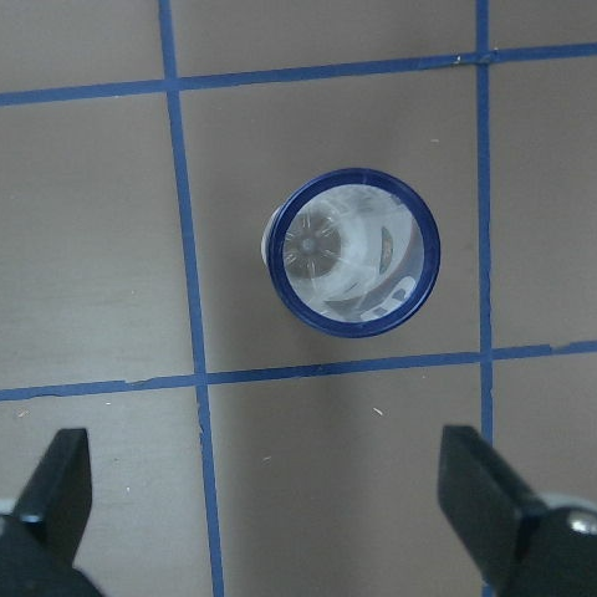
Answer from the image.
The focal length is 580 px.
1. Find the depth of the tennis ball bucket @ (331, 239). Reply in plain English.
Estimated at 469 millimeters.
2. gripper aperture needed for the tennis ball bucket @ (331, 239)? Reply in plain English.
97 millimeters wide.
